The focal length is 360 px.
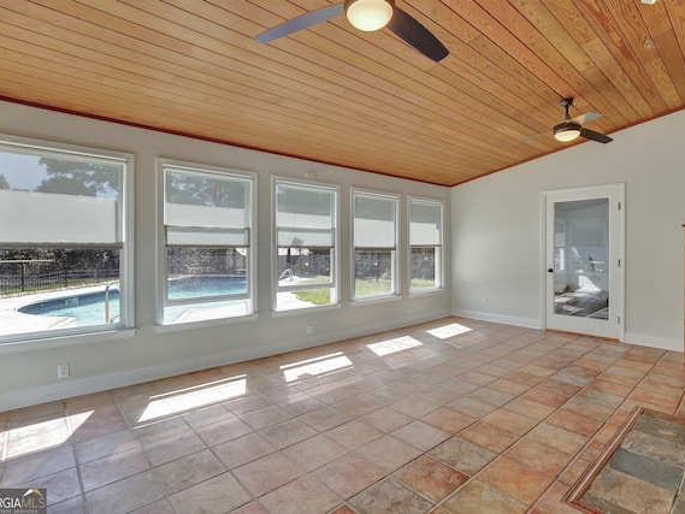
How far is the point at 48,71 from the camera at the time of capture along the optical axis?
2759 mm

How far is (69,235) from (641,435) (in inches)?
192

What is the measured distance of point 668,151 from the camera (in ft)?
14.8

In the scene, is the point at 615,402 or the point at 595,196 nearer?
the point at 615,402

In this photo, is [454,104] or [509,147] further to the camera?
[509,147]

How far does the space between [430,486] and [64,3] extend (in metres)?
3.48

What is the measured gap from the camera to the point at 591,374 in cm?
377

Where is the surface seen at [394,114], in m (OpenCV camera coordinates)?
(0.56, -1.53, 3.88)

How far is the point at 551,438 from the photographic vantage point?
2.53m

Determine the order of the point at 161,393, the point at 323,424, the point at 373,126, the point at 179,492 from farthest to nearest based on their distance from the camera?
1. the point at 373,126
2. the point at 161,393
3. the point at 323,424
4. the point at 179,492

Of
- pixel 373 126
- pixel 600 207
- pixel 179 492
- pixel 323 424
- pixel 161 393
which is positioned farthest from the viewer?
pixel 600 207

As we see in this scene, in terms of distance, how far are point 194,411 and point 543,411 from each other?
2922mm

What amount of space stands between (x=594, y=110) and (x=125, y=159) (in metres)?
5.14

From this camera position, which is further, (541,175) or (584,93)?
(541,175)

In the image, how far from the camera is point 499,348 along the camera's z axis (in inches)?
187

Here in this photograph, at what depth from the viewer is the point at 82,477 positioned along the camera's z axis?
2.23 metres

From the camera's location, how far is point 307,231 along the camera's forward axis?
16.4ft

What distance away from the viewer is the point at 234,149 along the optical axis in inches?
169

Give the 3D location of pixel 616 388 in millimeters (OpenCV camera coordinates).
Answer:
(2647, 1263, 3399)

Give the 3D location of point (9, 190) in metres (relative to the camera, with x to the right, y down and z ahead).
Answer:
(-2.81, -0.56, 3.16)

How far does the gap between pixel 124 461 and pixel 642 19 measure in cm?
478

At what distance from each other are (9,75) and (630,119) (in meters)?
6.50

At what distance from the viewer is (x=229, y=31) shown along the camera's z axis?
2.48 m
